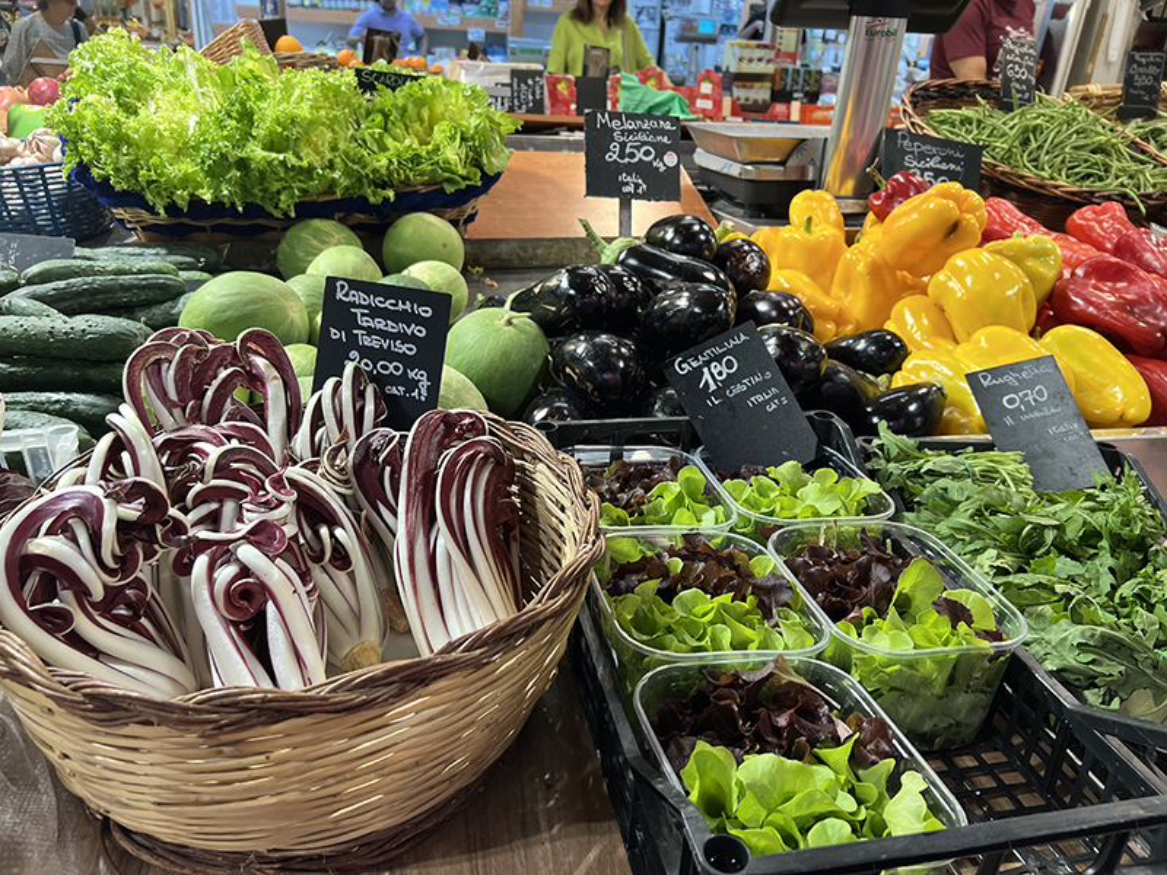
The span of the clear plastic container at (931, 673) from edge to edge is 136 millimeters.
From the image, the width of the green lettuce in plastic tub at (908, 621) is estimated at 135 millimeters.
The maximum extent of the green melon at (247, 308) is roughly 143 millimeters.
The physical length of the green lettuce in plastic tub at (908, 621) comes to roughly 219 millimeters.
